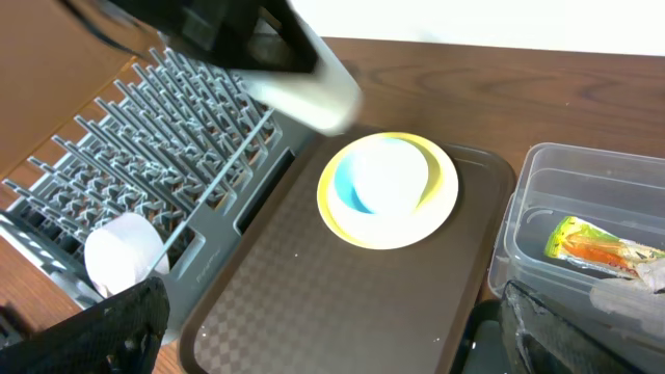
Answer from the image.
From the wrist camera, does the brown tray at [343, 308] show up left or right of the gripper? Answer: right
Forward distance along the tool axis, fingertips to the brown tray at [343, 308] in metres? Answer: approx. 0.223 m
